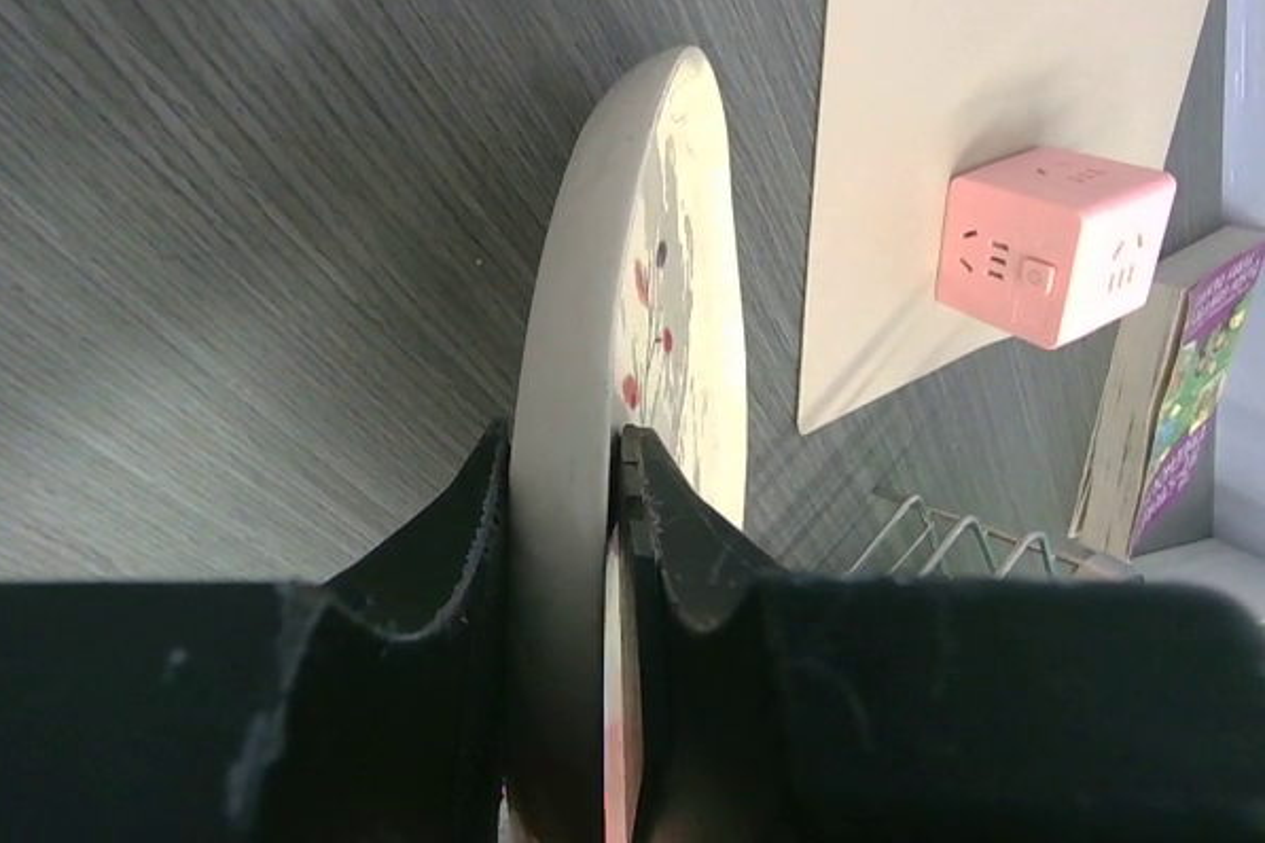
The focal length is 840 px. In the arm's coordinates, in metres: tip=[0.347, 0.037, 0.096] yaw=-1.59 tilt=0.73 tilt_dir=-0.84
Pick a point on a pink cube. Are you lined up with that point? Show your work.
Pink cube: at (1049, 248)
Spot straight below the gripper: (384, 297)
Error right in the image ≈ 0.237 m
Error up in the image ≈ -0.012 m, after correcting for the viewing angle (in raw pixels, the point is above the landing spot)
Image right, in the arm's axes = (cos(yaw), sin(yaw)) = (cos(-1.59), sin(-1.59)) = (-0.019, -1.000)
Image up, in the arm's axes = (-sin(yaw), cos(yaw)) = (1.000, -0.019)
Move = error right × image right + error up × image up = 0.237 × (-0.019, -1.000) + (-0.012) × (1.000, -0.019) = (-0.017, -0.237) m
Target = tip + move = (0.347, 0.037) + (-0.017, -0.237) = (0.330, -0.200) m
Distance to move = √((-0.017)² + (-0.237)²) = 0.238 m
Lined up (within 0.02 m)? 0.238 ≥ 0.02, so no
